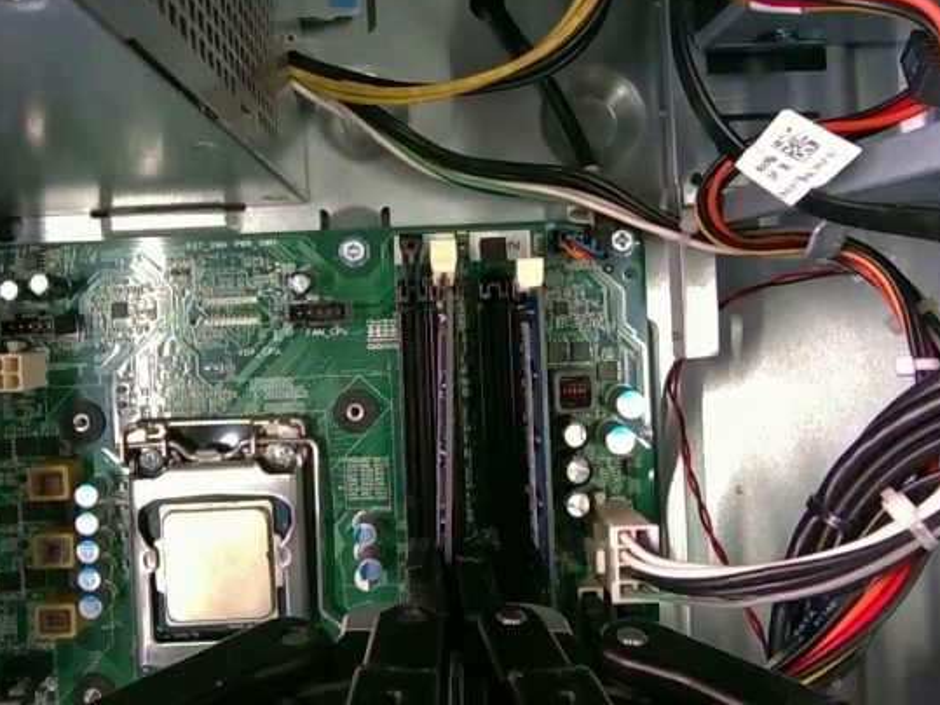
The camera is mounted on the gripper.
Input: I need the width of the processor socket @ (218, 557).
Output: Roughly 3.1cm.
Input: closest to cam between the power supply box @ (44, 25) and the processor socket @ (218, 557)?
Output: The power supply box.
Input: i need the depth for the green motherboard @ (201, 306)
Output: Roughly 19.0cm.
